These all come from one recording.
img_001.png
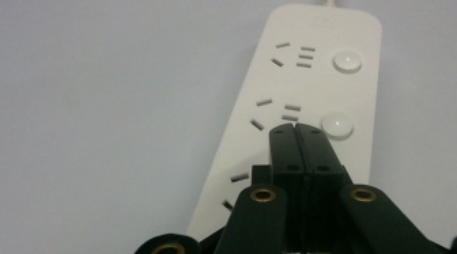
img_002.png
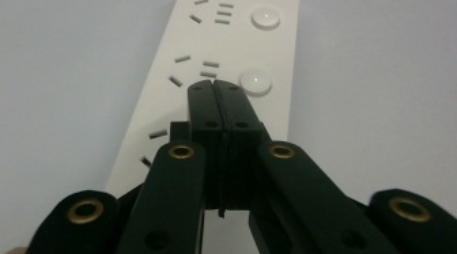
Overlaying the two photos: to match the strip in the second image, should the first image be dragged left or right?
left
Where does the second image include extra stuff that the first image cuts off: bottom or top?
bottom
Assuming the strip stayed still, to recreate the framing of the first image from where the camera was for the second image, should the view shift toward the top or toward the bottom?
toward the top
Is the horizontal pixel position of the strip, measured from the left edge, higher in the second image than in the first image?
no
